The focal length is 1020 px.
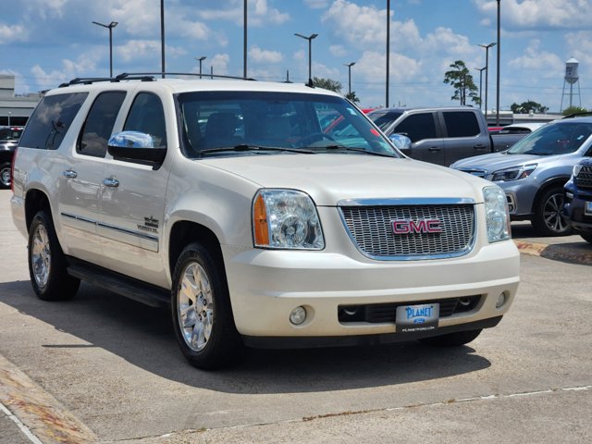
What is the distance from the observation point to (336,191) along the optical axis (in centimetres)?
601

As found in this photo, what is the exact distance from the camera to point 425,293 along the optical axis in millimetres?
6098

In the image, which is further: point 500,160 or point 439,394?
point 500,160

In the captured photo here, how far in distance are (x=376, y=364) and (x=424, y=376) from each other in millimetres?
428

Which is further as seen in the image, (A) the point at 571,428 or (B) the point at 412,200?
(B) the point at 412,200

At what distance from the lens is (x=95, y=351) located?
705 centimetres

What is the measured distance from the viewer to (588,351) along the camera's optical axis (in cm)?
709

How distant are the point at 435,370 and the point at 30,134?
493cm

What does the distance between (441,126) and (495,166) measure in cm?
434

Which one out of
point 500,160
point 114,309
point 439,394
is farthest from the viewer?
point 500,160

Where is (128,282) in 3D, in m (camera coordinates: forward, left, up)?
(7.71, 1.26, -0.46)

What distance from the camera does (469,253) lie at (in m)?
6.34

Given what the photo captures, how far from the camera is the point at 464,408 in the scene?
558cm

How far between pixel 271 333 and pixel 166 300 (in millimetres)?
1242

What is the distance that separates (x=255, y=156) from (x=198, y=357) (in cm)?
143

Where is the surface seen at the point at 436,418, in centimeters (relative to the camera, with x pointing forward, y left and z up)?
(535, -73, -103)

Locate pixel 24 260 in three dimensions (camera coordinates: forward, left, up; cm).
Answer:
(1200, 318, -45)

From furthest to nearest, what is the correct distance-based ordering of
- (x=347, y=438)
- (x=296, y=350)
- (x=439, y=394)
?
(x=296, y=350), (x=439, y=394), (x=347, y=438)

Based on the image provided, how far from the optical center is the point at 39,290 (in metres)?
9.16

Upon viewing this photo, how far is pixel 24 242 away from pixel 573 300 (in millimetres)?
7704

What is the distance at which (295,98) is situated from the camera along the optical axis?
7793 mm

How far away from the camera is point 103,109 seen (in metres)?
8.40

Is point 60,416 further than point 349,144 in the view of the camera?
No
